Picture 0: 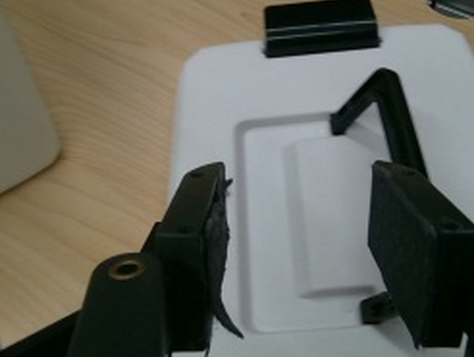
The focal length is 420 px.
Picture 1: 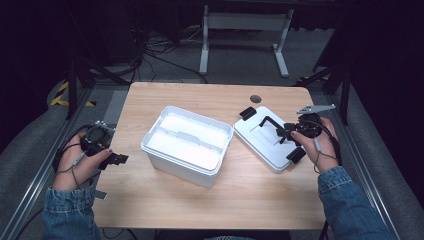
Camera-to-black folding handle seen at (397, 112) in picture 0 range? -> 7 in.
